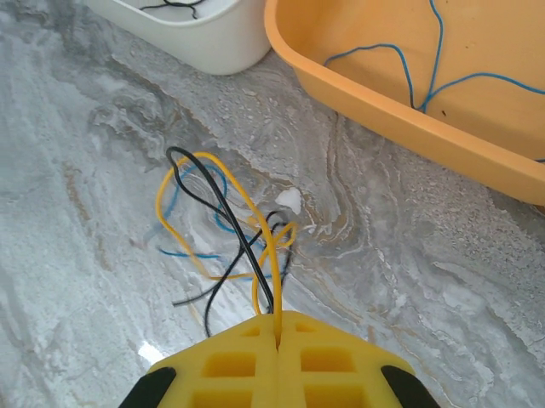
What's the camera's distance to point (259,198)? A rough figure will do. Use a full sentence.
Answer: From where the picture was taken, point (259,198) is about 26 cm away.
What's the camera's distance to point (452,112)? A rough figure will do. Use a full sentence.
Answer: From where the picture was taken, point (452,112) is about 24 cm away.
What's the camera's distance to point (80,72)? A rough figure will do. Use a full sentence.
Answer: From where the picture was taken, point (80,72) is about 35 cm away.
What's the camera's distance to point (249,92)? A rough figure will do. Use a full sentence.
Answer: From where the picture was taken, point (249,92) is about 29 cm away.
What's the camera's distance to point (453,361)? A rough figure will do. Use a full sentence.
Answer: From where the picture was taken, point (453,361) is about 20 cm away.
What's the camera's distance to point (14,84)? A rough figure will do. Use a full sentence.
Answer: From where the picture was taken, point (14,84) is about 37 cm away.
